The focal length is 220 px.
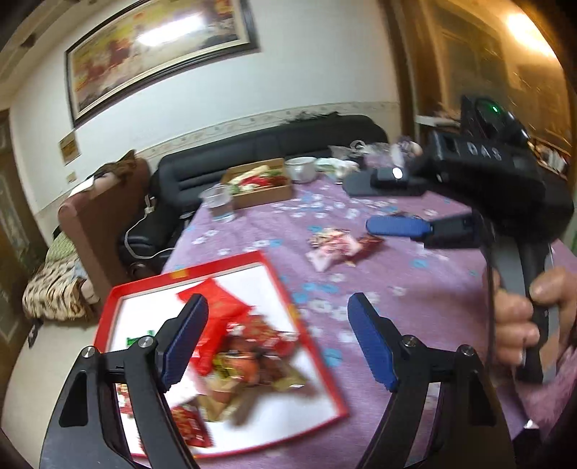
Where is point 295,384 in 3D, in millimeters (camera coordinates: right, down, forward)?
(14, 112, 143)

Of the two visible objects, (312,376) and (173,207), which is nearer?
(312,376)

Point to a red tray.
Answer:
[282,289]

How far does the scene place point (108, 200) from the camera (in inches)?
42.08

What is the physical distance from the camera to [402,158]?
0.560 meters

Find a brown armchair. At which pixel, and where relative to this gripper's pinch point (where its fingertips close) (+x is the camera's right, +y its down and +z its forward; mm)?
(104, 217), offset (-1026, -155, 901)

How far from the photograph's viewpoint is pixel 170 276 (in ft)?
1.034

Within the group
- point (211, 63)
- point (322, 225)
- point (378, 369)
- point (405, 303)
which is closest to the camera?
point (378, 369)

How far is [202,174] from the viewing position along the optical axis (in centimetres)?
153.0

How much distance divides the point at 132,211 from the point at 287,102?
144.7cm

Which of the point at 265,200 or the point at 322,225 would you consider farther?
the point at 265,200

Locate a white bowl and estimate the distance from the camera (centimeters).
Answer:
[301, 168], 60.3 centimeters

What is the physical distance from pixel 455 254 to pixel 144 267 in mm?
1451

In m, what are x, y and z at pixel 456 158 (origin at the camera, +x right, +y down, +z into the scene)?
(0.087, -0.038, 0.077)

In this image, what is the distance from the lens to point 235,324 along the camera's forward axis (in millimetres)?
227

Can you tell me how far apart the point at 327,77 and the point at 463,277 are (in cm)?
186.9

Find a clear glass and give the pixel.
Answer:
(218,204)

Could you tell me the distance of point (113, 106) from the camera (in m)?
1.313

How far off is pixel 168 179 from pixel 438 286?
1.709 metres

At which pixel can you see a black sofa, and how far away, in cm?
[270,144], 150.5 cm

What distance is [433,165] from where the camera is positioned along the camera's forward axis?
0.093 m

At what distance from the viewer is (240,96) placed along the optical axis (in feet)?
4.934
